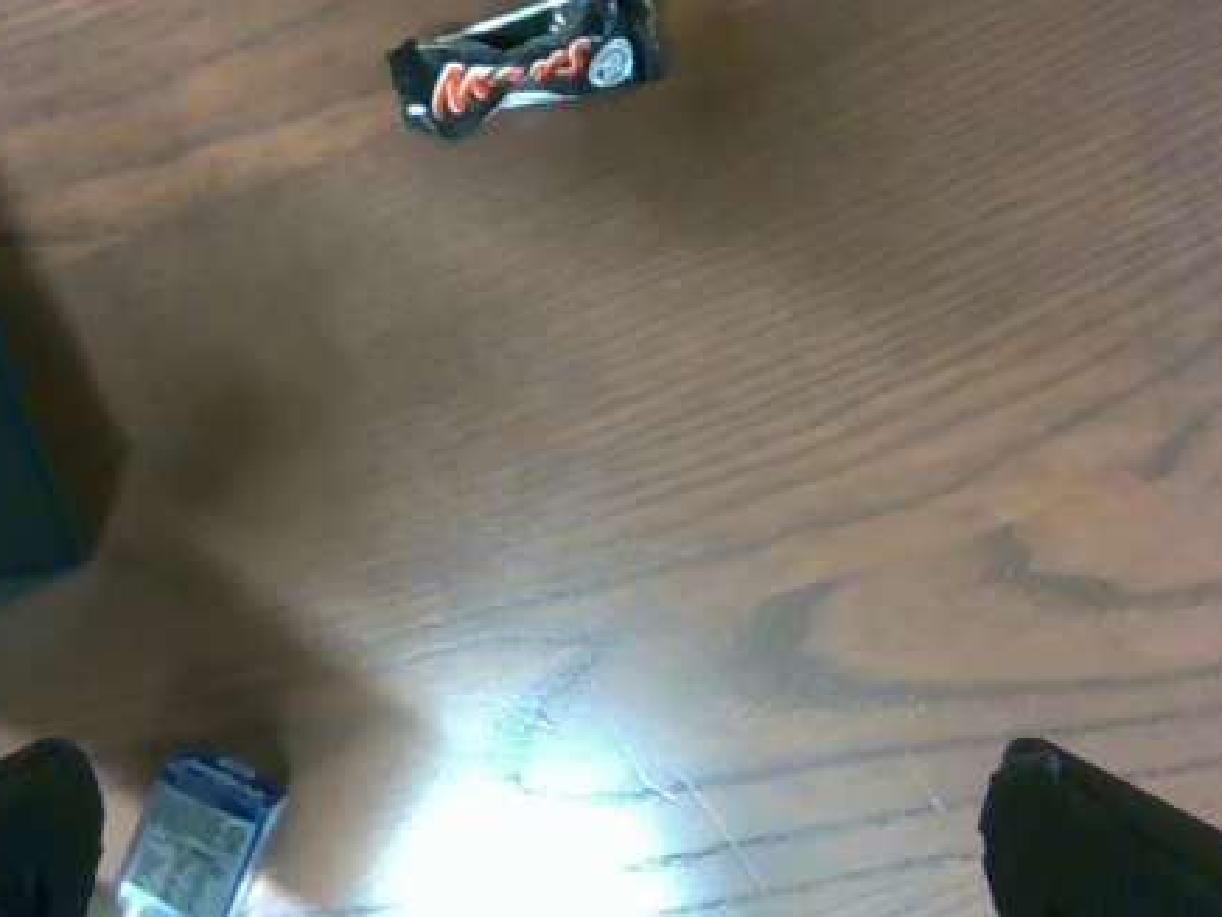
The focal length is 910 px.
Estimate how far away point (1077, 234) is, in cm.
27.4
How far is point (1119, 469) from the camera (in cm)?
27.3
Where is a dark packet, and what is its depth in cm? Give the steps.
Position in the image: (567, 49)
Opposite edges: (401, 98), (651, 24)
Apparent size = sqrt((651 - 401)^2 + (98 - 24)^2) = 261 px
True size ≈ 7.9 cm
Depth = focal length * true size / apparent size = 910 * 7.9 / 261 = 27.5 cm
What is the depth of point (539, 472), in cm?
29.4
